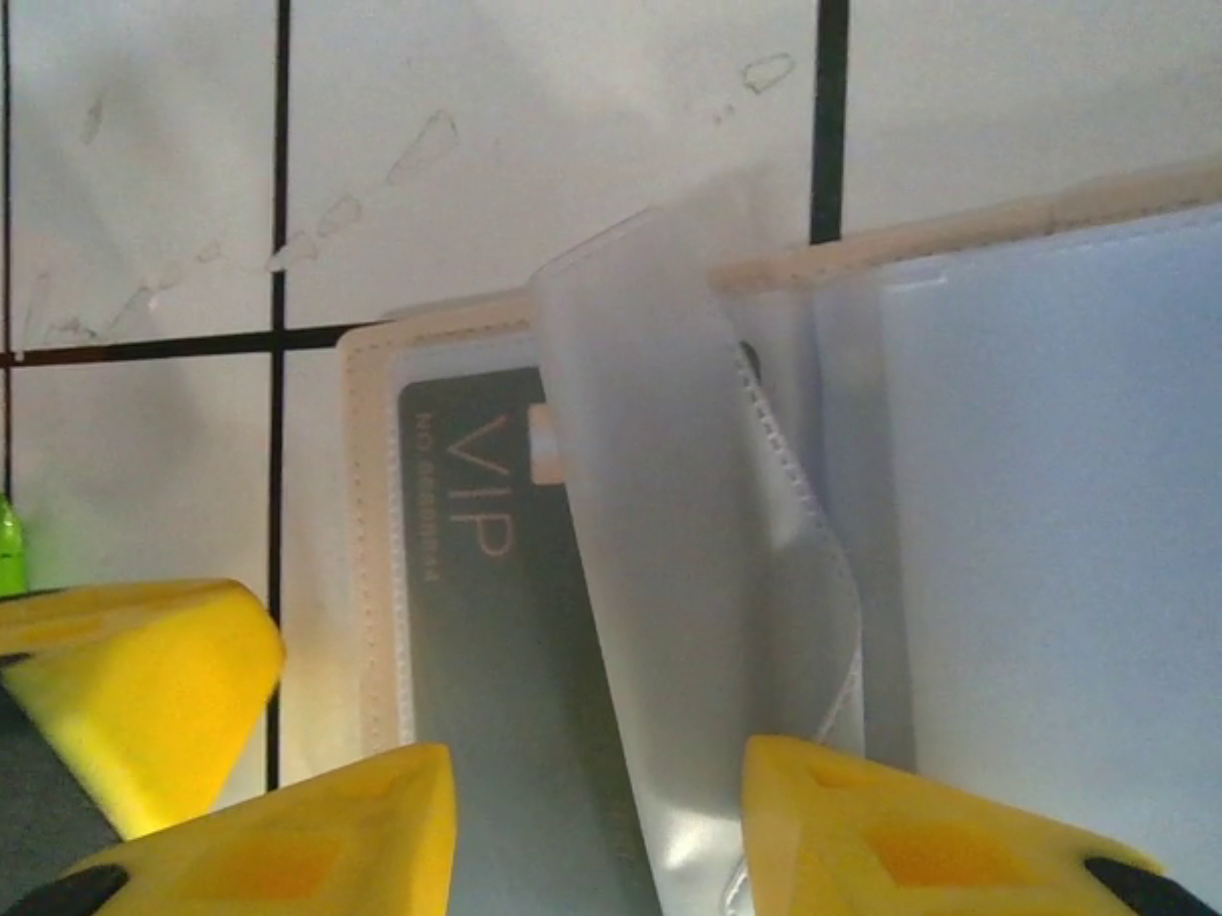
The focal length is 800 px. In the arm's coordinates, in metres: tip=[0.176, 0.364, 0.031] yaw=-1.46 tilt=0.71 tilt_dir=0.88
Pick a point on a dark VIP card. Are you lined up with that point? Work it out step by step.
Dark VIP card: pixel (552, 886)
Going straight down, the gripper lands at: (624, 767)
Error right in the image ≈ -0.015 m
Error up in the image ≈ -0.020 m
Image right, in the arm's axes = (cos(yaw), sin(yaw)) = (cos(-1.46), sin(-1.46)) = (0.111, -0.994)
Image up, in the arm's axes = (-sin(yaw), cos(yaw)) = (0.994, 0.111)
Move = error right × image right + error up × image up = -0.015 × (0.111, -0.994) + (-0.020) × (0.994, 0.111) = (-0.022, 0.013) m
New position = tip + move = (0.176, 0.364) + (-0.022, 0.013) = (0.154, 0.377) m
Distance to move = √((-0.022)² + 0.013²) = 0.026 m
Lined up (within 0.02 m)? 0.026 ≥ 0.02, so no
